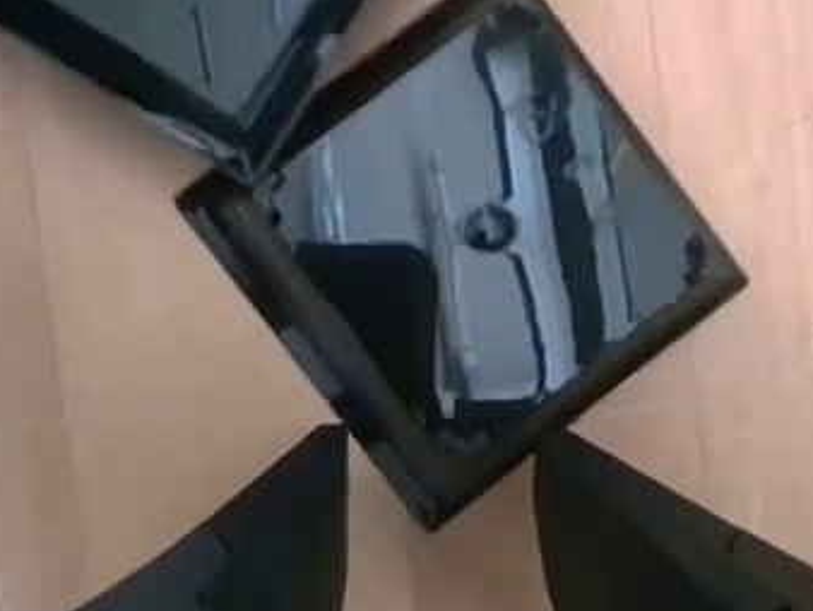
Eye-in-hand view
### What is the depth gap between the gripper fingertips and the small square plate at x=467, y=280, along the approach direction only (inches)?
0.7

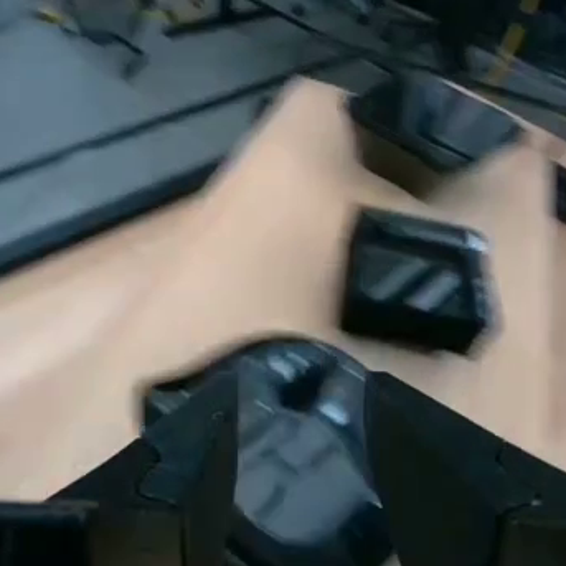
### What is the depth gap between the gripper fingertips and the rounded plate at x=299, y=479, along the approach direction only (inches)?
1.9

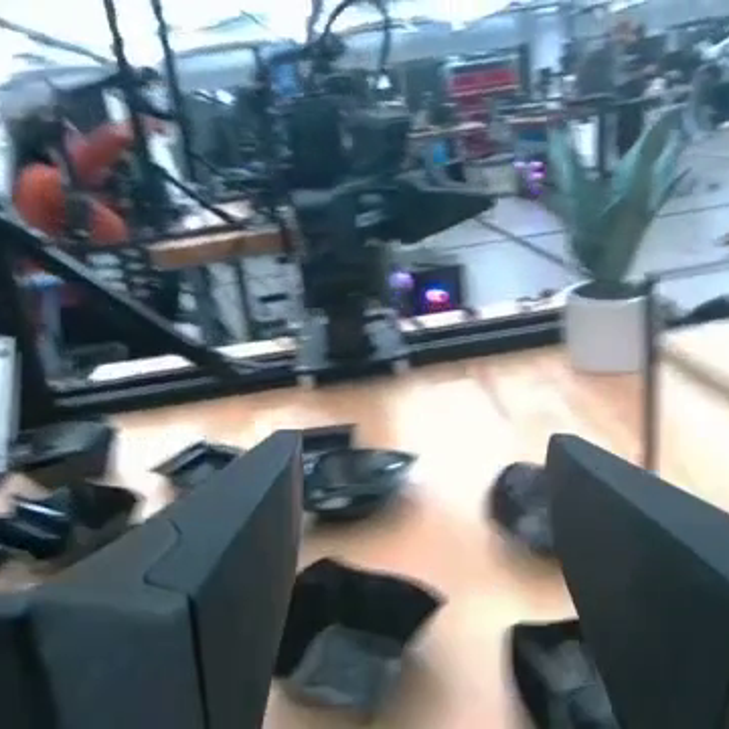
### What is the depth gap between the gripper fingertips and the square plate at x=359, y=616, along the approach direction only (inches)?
8.0

